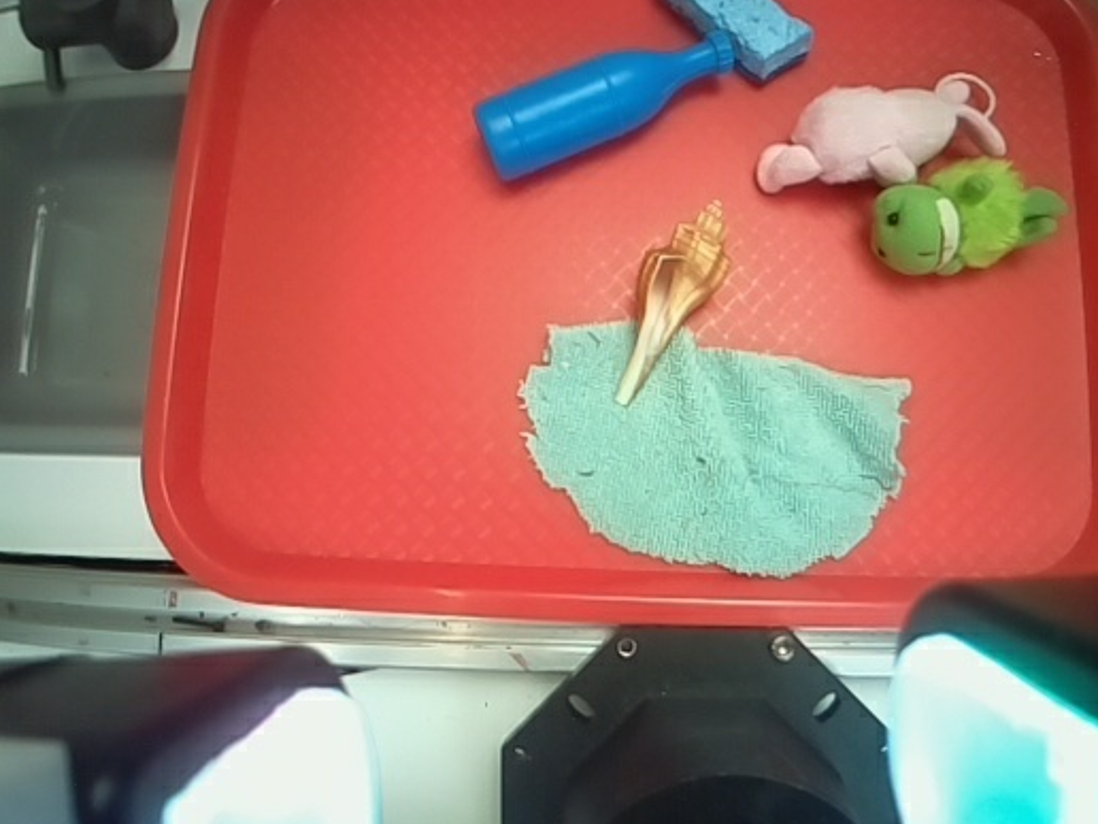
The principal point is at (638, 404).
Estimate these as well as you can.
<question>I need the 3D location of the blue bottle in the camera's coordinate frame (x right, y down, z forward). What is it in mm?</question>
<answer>[-21, -117, 271]</answer>
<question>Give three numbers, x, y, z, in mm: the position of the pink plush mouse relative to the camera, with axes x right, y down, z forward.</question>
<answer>[82, -103, 264]</answer>
